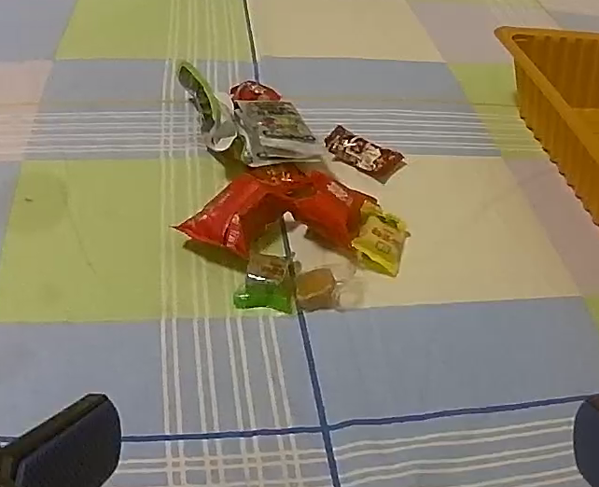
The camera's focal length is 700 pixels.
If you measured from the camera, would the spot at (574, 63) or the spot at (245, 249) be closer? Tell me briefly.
the spot at (245, 249)
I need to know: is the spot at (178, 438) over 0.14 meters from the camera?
yes
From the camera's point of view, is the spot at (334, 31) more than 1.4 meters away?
no
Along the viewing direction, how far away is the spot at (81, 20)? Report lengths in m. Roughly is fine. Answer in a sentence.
The spot at (81, 20) sits about 0.62 meters away.
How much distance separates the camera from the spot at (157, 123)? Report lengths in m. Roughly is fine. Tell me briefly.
0.51 meters or so.
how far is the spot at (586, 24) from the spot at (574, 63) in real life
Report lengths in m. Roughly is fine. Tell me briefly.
Approximately 0.22 meters.
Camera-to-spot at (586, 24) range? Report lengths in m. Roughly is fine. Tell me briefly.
Close to 0.73 meters.
